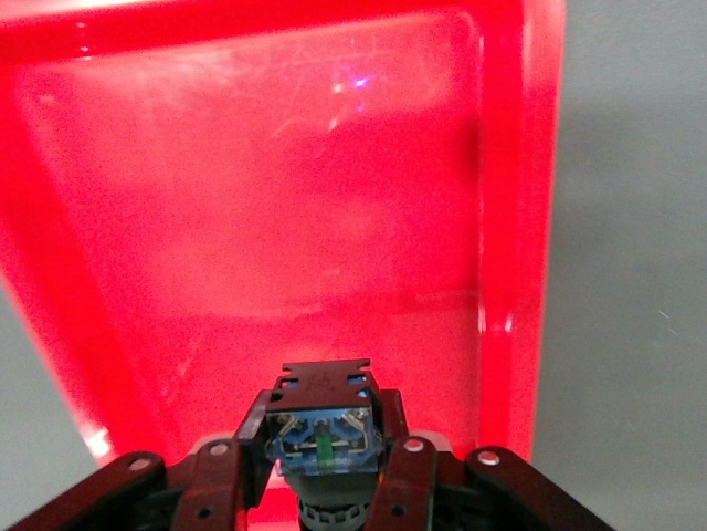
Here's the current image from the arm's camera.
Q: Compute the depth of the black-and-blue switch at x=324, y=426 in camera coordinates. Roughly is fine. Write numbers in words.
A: thirteen centimetres
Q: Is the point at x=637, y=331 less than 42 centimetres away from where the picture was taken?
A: yes
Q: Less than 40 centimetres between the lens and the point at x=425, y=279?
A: yes
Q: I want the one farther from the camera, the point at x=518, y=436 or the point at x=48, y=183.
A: the point at x=518, y=436
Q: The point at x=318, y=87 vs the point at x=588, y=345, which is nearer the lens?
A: the point at x=318, y=87
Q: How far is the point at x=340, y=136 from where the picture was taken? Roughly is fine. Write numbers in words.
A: twenty-one centimetres
